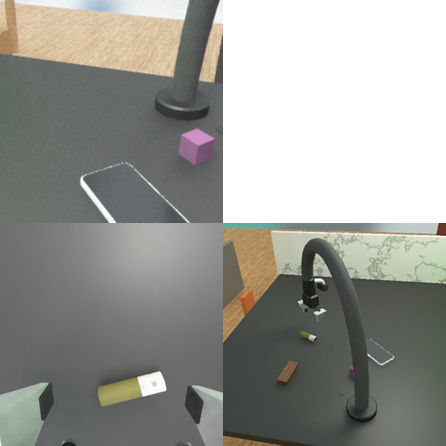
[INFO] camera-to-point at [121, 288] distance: 16.5 centimeters
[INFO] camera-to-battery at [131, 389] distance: 16.8 centimeters
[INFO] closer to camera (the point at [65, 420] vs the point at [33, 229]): The point at [33, 229]
